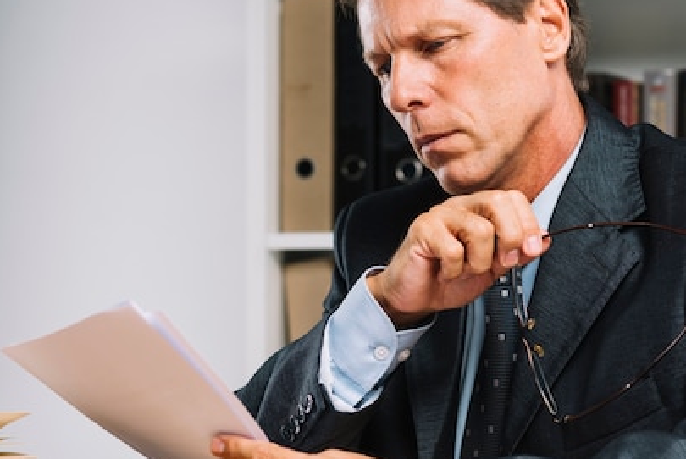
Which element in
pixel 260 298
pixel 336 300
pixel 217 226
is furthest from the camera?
pixel 217 226

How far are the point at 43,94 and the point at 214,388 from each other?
2234 millimetres

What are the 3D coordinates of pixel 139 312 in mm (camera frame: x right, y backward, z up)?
(-145, -1118, -59)

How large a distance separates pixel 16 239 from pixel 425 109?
5.89ft

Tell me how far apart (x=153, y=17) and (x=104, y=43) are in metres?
0.12

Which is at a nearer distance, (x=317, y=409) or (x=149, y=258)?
(x=317, y=409)

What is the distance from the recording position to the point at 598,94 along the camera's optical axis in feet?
8.64

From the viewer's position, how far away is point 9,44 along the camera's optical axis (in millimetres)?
3321

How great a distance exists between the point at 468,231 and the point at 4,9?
2183 mm

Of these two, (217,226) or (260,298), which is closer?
(260,298)

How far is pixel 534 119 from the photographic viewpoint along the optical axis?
1.75 meters

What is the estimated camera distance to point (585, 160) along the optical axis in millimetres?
1654

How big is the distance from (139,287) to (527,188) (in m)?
1.55

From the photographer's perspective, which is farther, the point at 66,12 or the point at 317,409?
the point at 66,12

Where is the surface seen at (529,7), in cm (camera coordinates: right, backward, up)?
(21, -178, 25)

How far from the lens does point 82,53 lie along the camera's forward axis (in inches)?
129

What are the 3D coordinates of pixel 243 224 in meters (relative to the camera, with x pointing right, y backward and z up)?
(-0.20, -3.13, 0.01)

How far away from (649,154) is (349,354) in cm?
41

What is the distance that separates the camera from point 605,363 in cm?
154

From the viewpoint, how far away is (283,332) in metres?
2.71

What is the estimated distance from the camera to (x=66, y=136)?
3270 mm

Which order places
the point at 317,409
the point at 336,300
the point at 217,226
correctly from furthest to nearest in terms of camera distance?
1. the point at 217,226
2. the point at 336,300
3. the point at 317,409

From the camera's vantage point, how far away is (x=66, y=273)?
325 cm
